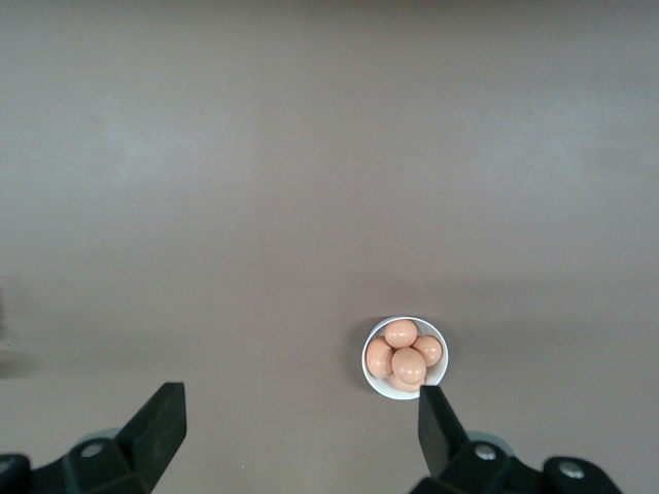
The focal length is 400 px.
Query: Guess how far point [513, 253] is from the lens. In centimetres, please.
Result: ~57.1 cm
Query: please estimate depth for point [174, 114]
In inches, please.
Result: ~21.1 in
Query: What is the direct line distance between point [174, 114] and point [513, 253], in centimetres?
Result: ~51.1 cm
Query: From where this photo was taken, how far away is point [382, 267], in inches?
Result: ~22.4 in
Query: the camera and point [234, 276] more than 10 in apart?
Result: yes
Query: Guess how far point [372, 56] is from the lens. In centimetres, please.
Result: ~53.1 cm
